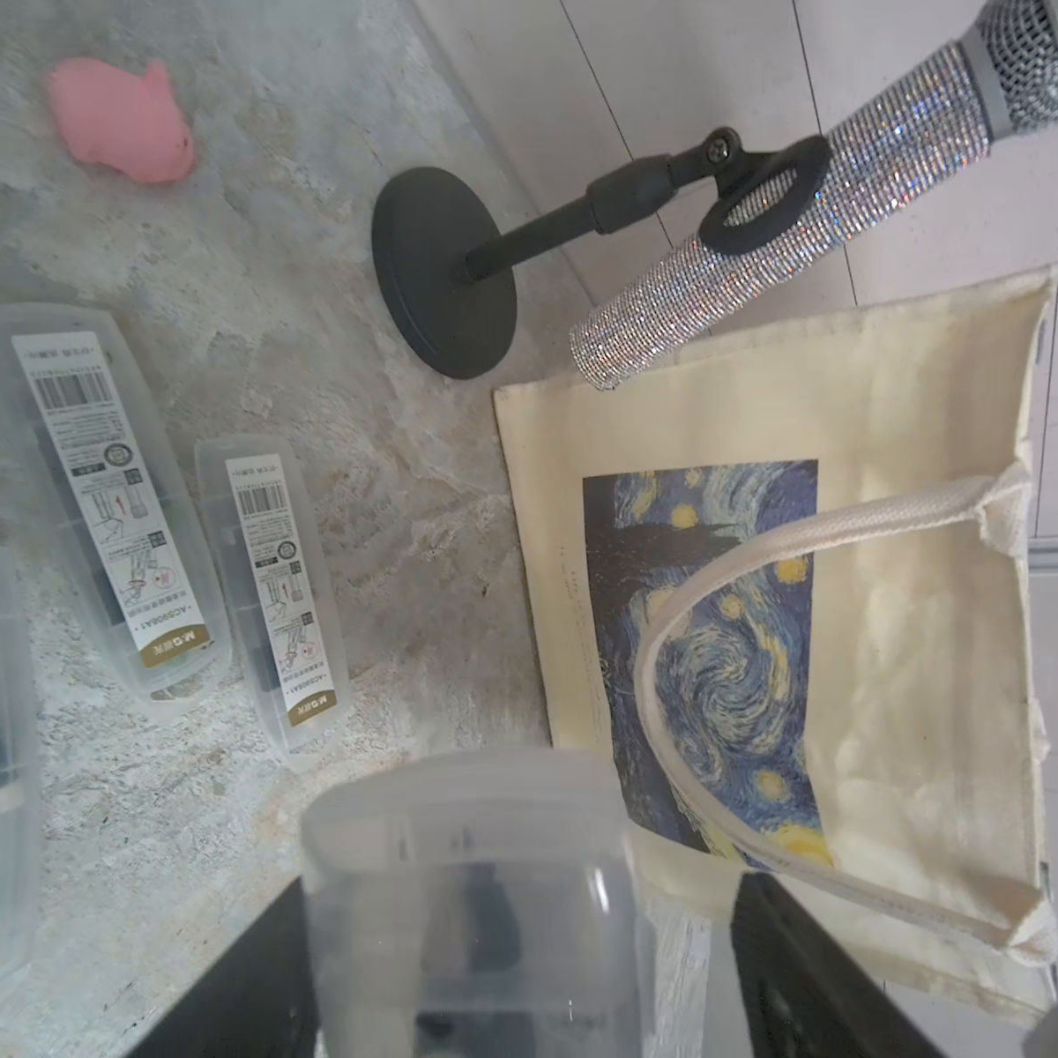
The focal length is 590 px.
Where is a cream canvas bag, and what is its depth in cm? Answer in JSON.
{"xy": [804, 424], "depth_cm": 28.9}
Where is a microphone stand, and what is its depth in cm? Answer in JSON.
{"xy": [446, 258], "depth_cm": 34.5}
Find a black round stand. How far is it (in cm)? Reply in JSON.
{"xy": [451, 314], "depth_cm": 34.8}
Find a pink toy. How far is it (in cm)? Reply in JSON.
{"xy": [116, 112], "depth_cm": 20.9}
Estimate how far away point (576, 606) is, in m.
0.393
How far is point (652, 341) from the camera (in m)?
0.297
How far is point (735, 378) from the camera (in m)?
0.308
